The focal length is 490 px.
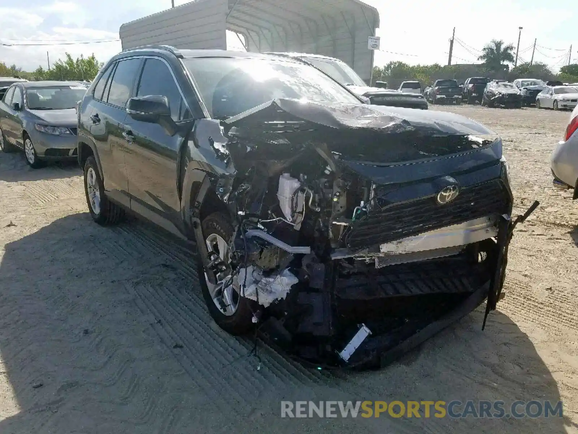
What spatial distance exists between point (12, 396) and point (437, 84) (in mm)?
34758

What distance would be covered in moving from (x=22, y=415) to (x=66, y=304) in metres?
1.40

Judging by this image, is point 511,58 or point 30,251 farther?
point 511,58

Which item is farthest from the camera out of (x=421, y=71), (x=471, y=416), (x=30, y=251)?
(x=421, y=71)

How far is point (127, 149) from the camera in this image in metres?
4.60

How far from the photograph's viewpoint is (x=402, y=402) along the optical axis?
2.78 meters

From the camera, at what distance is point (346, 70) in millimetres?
11438

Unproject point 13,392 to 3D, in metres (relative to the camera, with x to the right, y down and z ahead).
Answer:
(-1.65, 1.05, 2.96)

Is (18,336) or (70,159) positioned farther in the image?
(70,159)

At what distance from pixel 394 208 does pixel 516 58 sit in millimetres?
69497

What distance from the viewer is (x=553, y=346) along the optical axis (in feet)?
10.7

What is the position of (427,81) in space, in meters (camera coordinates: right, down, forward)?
(13.51, -13.26, 48.25)

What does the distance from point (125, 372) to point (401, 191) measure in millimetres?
2039

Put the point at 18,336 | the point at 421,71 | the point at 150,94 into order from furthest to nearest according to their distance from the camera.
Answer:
the point at 421,71, the point at 150,94, the point at 18,336

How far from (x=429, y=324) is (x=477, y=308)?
89 cm

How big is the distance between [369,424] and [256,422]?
23.8 inches

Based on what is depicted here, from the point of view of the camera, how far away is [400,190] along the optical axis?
8.77 ft

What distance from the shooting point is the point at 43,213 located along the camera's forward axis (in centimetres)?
673

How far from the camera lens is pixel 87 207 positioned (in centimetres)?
702

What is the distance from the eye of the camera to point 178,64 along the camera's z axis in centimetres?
410

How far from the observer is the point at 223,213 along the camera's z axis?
3.34 m

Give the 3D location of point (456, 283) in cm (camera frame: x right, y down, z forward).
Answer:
(107, 42, 315)

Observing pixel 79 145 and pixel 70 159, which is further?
pixel 70 159
